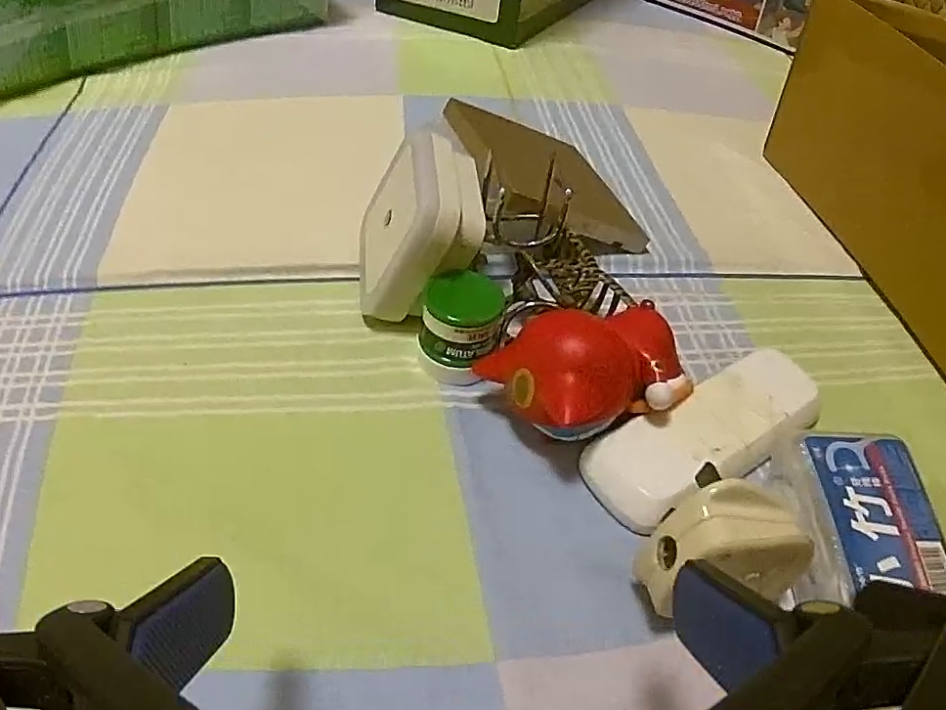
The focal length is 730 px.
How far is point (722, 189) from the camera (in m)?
0.397
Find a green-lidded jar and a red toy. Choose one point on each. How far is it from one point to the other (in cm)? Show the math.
Green-lidded jar: at (465, 303), depth ≈ 26.3 cm
Red toy: at (574, 370), depth ≈ 23.6 cm
Difference in the image plane ≈ 4.3 cm
Depth difference = 26.3 − 23.6 = 2.7 cm
Total distance = √(difference in the image plane² + depth difference²) = √(4.3² + 2.7²) = 5.1 cm
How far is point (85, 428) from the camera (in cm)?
24.3
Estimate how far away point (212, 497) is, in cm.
23.1
